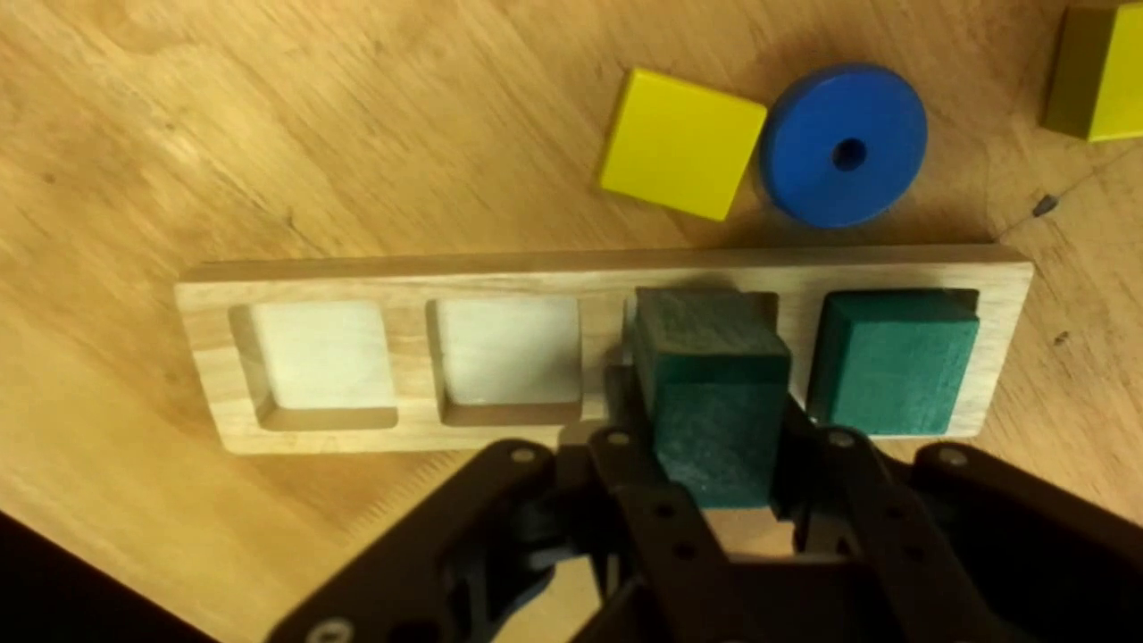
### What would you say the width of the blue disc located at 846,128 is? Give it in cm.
About 3.8 centimeters.

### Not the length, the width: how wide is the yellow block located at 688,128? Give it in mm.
About 32 millimeters.

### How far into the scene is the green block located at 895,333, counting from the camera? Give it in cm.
About 15.7 centimeters.

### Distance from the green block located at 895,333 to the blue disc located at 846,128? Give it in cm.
About 5.0 centimeters.

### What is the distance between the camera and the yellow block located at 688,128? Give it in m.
About 0.150 meters.

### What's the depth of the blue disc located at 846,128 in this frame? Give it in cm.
About 15.0 centimeters.

